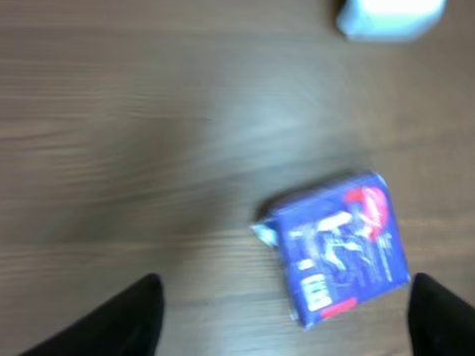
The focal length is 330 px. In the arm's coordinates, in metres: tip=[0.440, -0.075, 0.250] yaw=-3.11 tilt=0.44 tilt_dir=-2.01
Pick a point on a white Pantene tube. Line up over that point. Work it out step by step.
White Pantene tube: pixel (381, 18)
Going straight down, the gripper lands at: (229, 192)
Error right in the image ≈ 0.147 m
Error up in the image ≈ 0.176 m
Image right, in the arm's axes = (cos(yaw), sin(yaw)) = (cos(-3.11), sin(-3.11)) = (-1.000, -0.032)
Image up, in the arm's axes = (-sin(yaw), cos(yaw)) = (0.032, -1.000)
Move = error right × image right + error up × image up = 0.147 × (-1.000, -0.032) + 0.176 × (0.032, -1.000) = (-0.141, -0.181) m
Goal = tip + move = (0.440, -0.075) + (-0.141, -0.181) = (0.299, -0.256) m
Length of the move = √((-0.141)² + (-0.181)²) = 0.229 m
Lined up to begin with (within 0.02 m)? 0.229 ≥ 0.02, so no
